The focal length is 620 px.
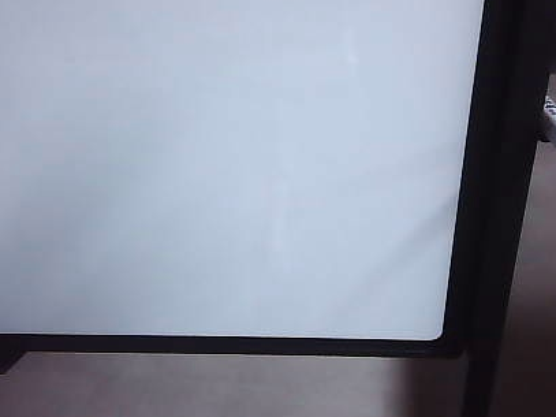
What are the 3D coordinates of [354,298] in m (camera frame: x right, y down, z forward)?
(0.055, 0.064, 0.443)

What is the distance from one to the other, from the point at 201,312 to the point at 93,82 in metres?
0.18

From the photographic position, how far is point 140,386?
142.0 cm

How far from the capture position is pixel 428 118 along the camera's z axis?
0.37 meters

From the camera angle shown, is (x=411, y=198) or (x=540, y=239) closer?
(x=411, y=198)

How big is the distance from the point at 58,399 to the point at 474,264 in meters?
1.23

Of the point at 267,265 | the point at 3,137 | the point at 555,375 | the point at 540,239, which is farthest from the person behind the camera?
the point at 540,239

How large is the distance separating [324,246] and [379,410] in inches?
39.24

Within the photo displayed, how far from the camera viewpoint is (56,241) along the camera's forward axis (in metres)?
0.43

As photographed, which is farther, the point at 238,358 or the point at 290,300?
the point at 238,358

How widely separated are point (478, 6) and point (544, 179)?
192.4 cm

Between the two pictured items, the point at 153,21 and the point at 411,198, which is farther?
the point at 411,198

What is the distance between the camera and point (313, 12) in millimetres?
345

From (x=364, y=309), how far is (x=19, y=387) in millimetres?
1228

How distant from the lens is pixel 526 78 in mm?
341

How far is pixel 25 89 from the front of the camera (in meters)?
0.38

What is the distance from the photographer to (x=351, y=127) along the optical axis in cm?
37.8

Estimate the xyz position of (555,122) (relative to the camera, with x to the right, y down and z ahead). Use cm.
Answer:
(15.9, -4.9, 35.3)

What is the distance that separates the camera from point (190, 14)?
35.0 cm

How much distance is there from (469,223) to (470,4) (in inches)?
5.50

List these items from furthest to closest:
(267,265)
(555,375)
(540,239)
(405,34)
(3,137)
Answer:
(540,239)
(555,375)
(267,265)
(3,137)
(405,34)

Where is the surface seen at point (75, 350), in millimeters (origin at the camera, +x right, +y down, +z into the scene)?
(-154, 108, 481)

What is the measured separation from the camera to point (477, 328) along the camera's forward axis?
434 mm
